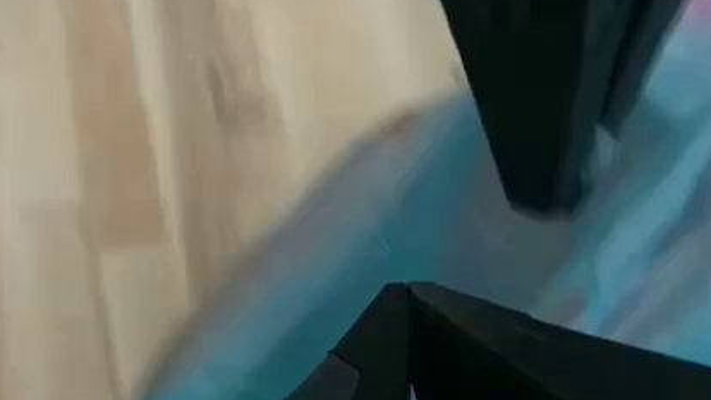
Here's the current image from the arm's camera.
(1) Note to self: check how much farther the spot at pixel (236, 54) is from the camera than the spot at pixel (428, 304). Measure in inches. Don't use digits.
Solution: Twelve inches.
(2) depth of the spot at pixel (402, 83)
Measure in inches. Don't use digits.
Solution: Sixteen inches.
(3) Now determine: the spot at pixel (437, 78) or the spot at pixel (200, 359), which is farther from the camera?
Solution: The spot at pixel (437, 78).
